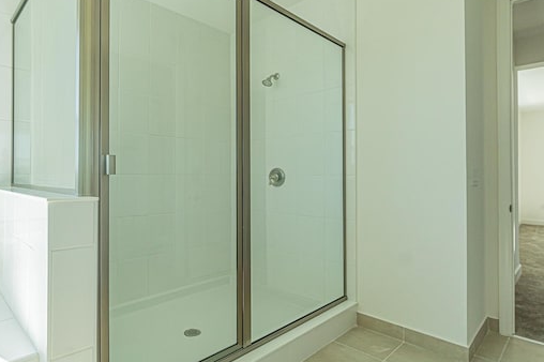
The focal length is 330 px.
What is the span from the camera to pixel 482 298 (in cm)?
220

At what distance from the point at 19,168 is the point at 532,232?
7472 millimetres

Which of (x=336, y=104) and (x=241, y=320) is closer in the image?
(x=241, y=320)

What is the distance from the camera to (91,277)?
926 millimetres

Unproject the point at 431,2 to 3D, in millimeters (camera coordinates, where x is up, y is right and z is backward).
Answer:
(1028, 908, -1958)

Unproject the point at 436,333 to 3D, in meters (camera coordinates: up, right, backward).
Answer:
(-0.86, 0.92, -1.94)

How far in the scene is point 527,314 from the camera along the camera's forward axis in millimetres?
2533

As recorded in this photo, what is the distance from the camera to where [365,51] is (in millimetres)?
2241

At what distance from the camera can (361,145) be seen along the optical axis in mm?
2279

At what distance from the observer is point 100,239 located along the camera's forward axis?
1050 mm

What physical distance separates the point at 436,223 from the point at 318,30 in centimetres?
140

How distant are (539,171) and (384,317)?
21.3ft

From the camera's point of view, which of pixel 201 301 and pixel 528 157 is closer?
pixel 201 301

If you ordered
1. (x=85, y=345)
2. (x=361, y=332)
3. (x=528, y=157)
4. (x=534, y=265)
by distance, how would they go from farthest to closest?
(x=528, y=157)
(x=534, y=265)
(x=361, y=332)
(x=85, y=345)

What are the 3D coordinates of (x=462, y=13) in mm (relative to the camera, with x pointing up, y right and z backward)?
(908, 1021, -1855)

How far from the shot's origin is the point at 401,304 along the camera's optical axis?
2086mm

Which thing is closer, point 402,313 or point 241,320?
point 241,320

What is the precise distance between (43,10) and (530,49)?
12.4ft

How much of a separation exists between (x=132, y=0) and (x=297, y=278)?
1.78m

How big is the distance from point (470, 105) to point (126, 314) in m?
2.08

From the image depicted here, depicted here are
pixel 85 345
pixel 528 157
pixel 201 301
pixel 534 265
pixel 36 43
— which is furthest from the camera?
pixel 528 157

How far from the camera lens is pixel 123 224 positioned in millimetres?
1245

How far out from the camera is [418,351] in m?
1.93
